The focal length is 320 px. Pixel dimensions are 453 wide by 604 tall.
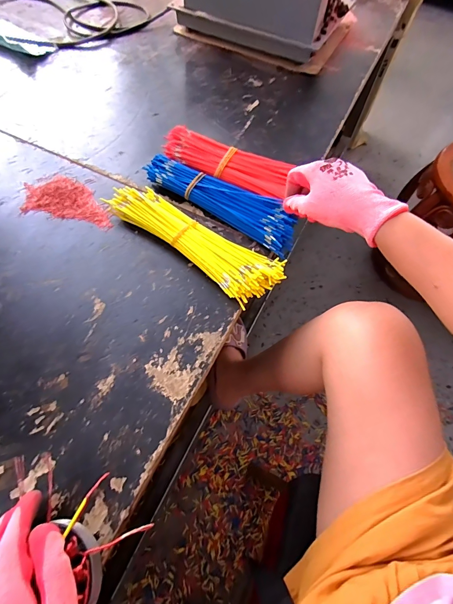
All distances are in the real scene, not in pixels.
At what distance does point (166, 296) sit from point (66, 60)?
0.599 m

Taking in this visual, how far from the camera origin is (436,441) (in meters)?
0.370

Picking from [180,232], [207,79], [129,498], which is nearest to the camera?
[129,498]

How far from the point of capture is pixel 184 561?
0.741 meters

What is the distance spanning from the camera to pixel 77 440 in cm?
34.1

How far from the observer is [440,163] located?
0.827 metres

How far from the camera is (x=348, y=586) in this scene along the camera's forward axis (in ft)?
1.074

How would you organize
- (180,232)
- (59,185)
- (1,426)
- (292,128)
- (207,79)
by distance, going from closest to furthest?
(1,426) < (180,232) < (59,185) < (292,128) < (207,79)

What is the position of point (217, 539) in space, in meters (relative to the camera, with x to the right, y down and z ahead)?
(-0.020, 0.564, 0.760)

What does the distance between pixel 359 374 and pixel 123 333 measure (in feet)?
0.958

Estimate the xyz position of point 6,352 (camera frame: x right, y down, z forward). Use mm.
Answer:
(-265, 61, 386)

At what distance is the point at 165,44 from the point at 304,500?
0.926 metres

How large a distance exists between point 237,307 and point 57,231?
284 millimetres

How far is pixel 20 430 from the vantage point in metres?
0.343

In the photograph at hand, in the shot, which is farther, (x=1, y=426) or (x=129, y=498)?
(x=1, y=426)

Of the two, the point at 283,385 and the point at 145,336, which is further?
the point at 283,385

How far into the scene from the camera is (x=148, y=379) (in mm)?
371

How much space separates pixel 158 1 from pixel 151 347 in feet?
2.865

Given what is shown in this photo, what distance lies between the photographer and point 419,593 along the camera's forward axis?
0.307 meters

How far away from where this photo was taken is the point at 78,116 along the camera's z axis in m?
0.579

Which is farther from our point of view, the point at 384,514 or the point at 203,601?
the point at 203,601

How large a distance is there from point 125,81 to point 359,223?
582 mm

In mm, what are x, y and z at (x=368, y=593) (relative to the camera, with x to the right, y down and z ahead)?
(139, 286, 313)
